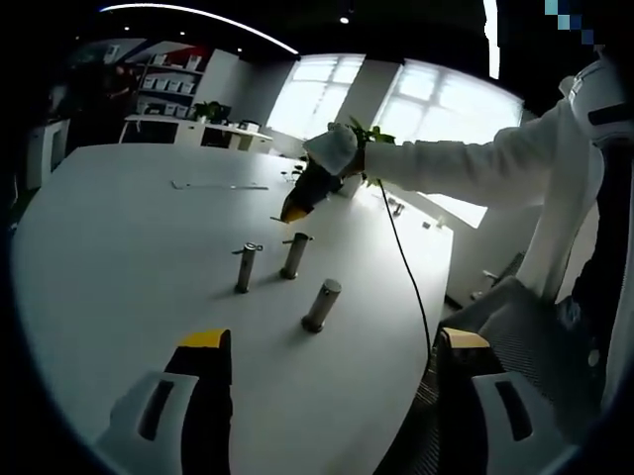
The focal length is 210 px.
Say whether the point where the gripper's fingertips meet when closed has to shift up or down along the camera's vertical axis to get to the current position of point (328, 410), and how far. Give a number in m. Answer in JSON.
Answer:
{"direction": "down", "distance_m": 0.093}

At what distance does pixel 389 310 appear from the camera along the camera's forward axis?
0.319 m

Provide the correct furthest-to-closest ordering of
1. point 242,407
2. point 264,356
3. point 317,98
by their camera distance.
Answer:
point 317,98 → point 264,356 → point 242,407

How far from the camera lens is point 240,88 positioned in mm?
3959

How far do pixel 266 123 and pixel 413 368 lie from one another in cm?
463.6

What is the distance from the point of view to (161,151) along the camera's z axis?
55.6 centimetres

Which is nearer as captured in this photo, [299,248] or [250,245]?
[250,245]

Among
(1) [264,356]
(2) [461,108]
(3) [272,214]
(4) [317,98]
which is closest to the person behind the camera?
(1) [264,356]

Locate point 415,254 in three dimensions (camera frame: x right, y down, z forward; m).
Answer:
(0.267, 0.040, 0.621)

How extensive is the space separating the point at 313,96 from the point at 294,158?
4.087 ft

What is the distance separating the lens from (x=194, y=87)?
302.2 cm

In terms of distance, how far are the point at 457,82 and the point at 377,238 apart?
2.813 metres

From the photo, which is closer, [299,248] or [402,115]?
[299,248]

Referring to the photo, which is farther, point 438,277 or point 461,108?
point 461,108

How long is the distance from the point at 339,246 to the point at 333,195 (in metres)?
0.458

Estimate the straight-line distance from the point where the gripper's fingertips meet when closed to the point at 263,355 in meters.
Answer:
0.102

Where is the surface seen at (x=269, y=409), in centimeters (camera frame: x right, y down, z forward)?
(-5.0, 13.8, 12.7)

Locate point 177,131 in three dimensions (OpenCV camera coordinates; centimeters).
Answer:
(-190.8, -138.9, 184.3)

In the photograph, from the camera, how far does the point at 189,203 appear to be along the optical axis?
35.0 cm

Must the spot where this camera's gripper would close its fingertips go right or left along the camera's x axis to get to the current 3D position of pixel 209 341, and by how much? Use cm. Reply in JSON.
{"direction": "left", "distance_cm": 6.3}

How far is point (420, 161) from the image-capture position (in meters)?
0.306

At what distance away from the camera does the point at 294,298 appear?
262 millimetres

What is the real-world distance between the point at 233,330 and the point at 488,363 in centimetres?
20.9

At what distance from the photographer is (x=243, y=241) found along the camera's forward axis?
1.059 feet

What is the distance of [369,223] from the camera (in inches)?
28.06

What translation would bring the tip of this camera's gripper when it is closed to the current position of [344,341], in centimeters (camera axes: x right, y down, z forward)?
(1.3, 5.9, 11.3)

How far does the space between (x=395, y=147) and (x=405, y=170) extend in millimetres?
44
